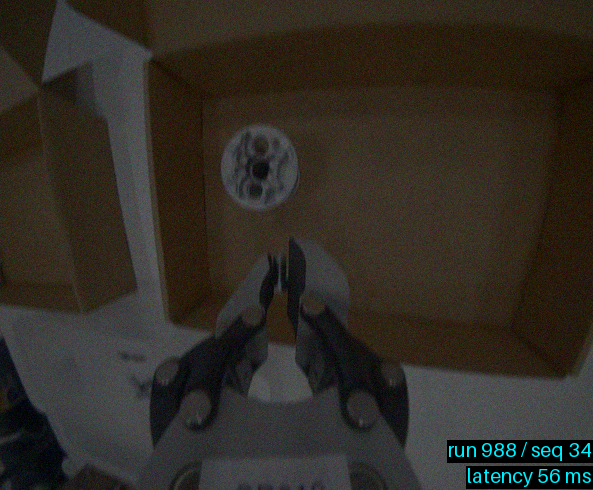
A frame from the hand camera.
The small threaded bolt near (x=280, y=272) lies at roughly 11.6 cm from the camera.
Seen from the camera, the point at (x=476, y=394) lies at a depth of 22.0 cm.
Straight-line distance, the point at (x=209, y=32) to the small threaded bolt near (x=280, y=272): 16.3 cm.
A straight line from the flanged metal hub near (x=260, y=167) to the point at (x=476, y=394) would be 31.0 cm long.
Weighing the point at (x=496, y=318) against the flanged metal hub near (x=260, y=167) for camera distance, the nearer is the flanged metal hub near (x=260, y=167).
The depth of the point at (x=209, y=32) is 13.7 cm.
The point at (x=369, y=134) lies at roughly 19.4 cm from the camera.
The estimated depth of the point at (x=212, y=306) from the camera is 23.5 cm.
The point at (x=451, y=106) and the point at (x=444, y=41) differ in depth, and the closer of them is the point at (x=444, y=41).
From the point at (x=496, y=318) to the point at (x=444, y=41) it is 23.2 cm.
